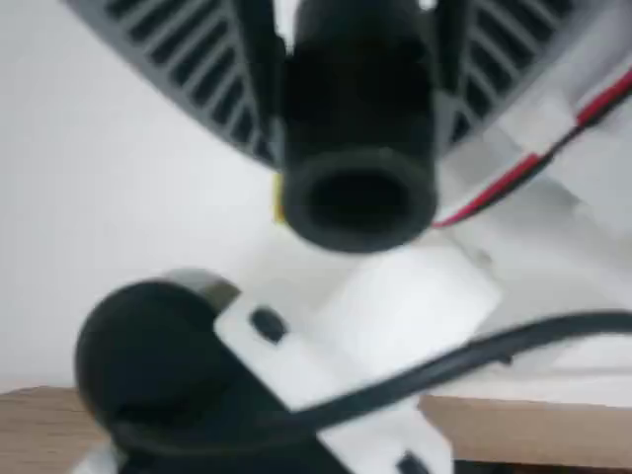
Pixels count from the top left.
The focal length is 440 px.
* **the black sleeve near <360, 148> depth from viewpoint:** 7.3 centimetres.
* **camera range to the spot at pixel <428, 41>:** 8.5 centimetres.
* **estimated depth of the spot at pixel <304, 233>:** 8.9 centimetres.
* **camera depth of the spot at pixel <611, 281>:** 25.7 centimetres.
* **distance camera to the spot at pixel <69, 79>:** 37.0 centimetres.
